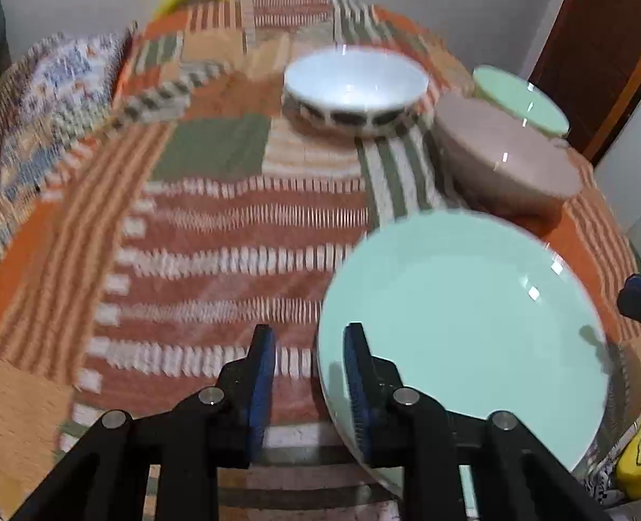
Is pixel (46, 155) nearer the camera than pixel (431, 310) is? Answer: nope
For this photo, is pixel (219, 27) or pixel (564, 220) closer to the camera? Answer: pixel (564, 220)
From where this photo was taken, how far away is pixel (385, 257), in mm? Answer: ~196 millimeters
